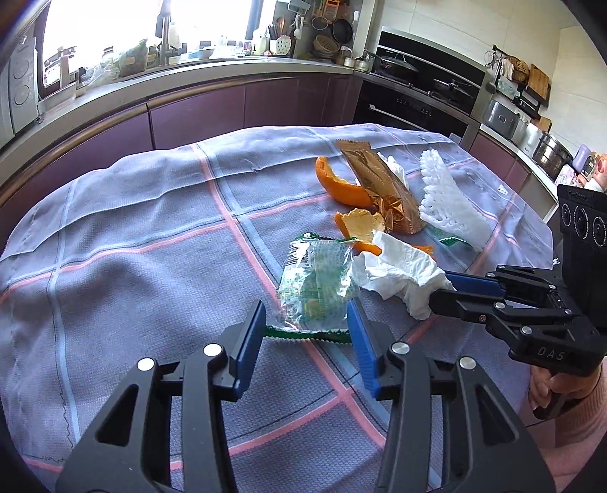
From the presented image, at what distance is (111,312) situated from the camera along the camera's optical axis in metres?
0.10

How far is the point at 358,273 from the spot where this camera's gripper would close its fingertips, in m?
0.04

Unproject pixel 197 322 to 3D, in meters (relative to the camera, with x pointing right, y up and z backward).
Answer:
(-0.063, -0.045, -0.119)

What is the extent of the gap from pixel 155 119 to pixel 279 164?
0.40 metres

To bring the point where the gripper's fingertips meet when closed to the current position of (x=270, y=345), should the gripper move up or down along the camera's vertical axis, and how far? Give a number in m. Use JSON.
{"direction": "down", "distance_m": 0.022}

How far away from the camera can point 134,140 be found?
369 mm

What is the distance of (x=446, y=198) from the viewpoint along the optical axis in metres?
0.17

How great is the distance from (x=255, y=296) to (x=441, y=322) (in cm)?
13.6

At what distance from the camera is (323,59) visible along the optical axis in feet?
4.82

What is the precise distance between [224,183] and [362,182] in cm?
12.8

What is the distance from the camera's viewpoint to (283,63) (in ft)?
2.17

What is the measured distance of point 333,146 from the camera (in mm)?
298

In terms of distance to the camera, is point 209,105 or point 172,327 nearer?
point 172,327

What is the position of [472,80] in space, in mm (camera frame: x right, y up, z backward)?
(1306, 1278, -1117)

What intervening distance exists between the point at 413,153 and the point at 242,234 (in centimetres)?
34.3

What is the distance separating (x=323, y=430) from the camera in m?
0.09

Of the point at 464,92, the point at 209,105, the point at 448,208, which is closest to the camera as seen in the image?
the point at 448,208

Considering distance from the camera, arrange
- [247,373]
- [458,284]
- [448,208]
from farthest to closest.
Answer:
1. [448,208]
2. [458,284]
3. [247,373]

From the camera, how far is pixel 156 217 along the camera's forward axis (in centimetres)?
16.6

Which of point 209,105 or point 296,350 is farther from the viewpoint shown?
point 209,105

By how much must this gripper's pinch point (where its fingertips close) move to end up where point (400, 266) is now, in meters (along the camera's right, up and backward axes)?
(0.059, 0.021, -0.007)

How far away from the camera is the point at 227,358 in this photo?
0.08 m

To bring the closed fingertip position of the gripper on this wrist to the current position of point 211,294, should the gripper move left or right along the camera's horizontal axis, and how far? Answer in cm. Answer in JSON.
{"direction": "left", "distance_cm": 5.9}

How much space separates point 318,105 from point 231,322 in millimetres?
1238

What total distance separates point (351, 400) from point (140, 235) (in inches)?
7.39

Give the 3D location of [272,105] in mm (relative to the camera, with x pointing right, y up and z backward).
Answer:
(-127, 520, -756)
